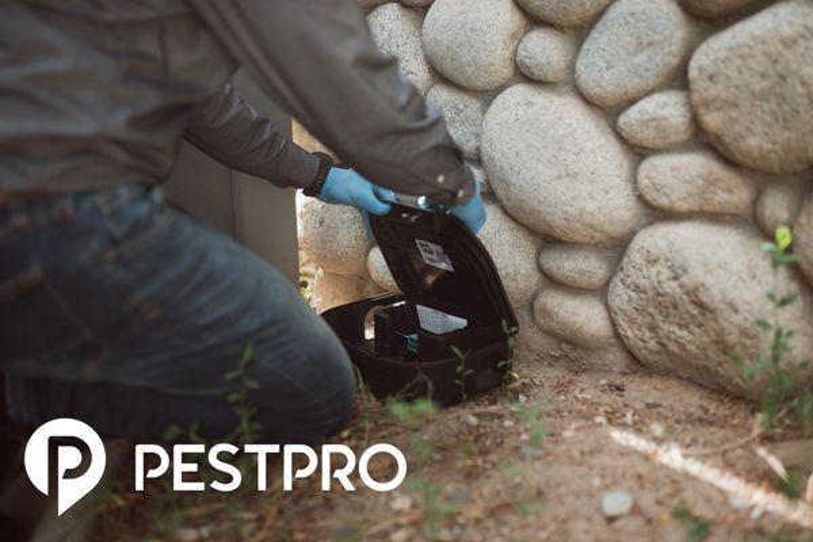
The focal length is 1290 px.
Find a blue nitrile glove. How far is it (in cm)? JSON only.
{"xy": [355, 191], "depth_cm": 216.4}
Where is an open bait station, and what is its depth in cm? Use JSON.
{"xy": [430, 313], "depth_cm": 225.7}
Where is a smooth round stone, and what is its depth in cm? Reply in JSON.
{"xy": [558, 165], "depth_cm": 209.4}
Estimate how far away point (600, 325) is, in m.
2.15
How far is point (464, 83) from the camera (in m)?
2.24
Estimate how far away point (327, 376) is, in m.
1.90
